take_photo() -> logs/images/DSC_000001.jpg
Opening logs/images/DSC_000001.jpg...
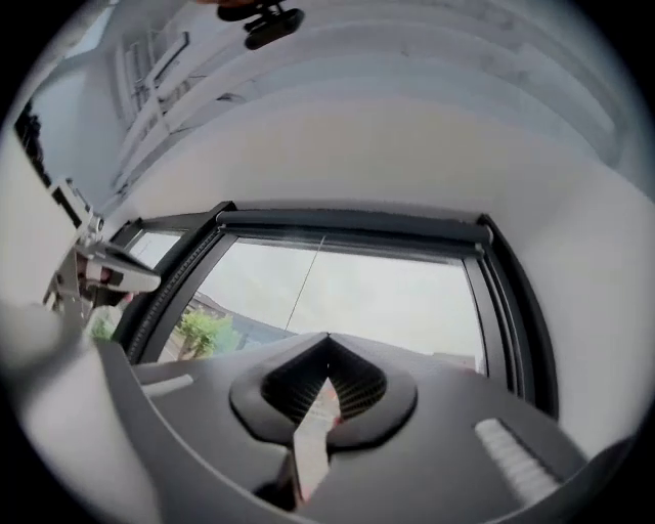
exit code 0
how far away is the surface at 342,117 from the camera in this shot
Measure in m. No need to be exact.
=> 0.25 m
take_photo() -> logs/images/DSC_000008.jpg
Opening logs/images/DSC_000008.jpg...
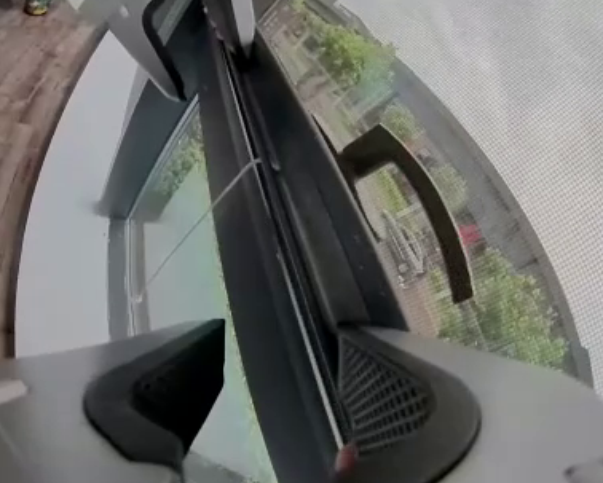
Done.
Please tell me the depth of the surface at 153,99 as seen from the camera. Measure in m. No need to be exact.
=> 0.41 m
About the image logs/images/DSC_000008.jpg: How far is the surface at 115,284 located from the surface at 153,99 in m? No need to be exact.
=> 0.64 m
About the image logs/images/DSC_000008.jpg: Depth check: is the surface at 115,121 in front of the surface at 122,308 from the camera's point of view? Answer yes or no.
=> no
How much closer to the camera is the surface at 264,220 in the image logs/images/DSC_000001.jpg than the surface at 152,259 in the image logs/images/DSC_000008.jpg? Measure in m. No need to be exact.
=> 0.31 m
